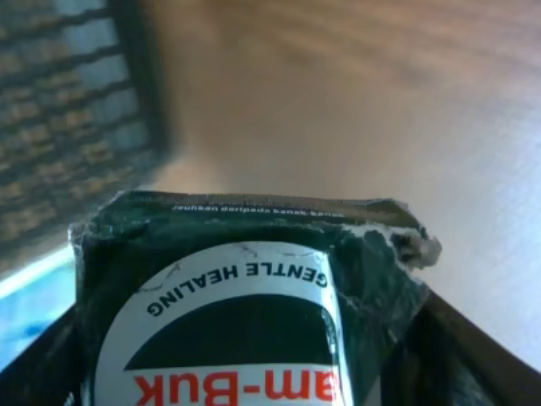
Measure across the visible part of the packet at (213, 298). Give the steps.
Real span ≈ 5.9 cm
Edge pixels: (76, 298), (425, 298)
Span in the image = 425 - 76 = 349 px
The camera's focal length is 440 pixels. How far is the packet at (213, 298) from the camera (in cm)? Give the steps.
Depth = focal length · real span / span in the image = 440 · 5.9 / 349 = 7.4 cm
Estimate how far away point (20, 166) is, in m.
0.40
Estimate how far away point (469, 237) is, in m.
0.23
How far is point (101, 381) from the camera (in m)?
0.07
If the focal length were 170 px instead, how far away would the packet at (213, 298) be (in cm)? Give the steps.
Depth = focal length · real span / span in the image = 170 · 5.9 / 349 = 2.9 cm
